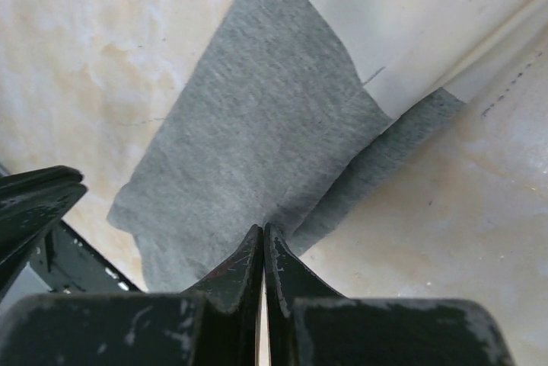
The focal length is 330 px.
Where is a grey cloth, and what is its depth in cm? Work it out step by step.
Location: (267, 152)
Edges: (172, 108), (341, 219)
Size in pixels = √((341 − 172)² + (219 − 108)²) = 202 px
Physical size ≈ 9.0 cm
Distance = focal length × physical size ÷ size in pixels = 330 × 9.0 ÷ 202 = 14.7 cm
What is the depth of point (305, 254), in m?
0.161
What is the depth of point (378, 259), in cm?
14.0
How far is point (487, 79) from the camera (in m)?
0.094
